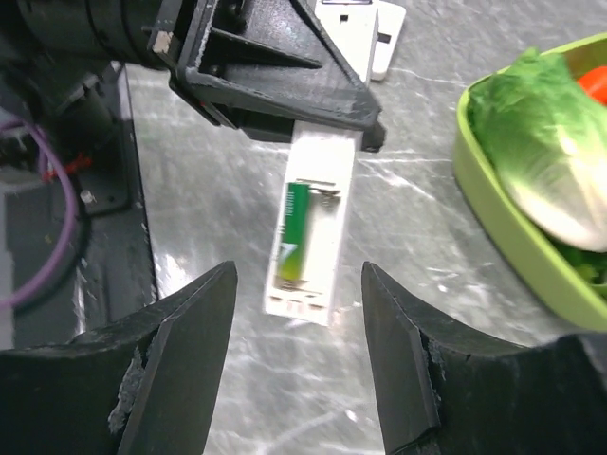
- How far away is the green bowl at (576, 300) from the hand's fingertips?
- Around 0.261 meters to the green bowl at (576, 300).
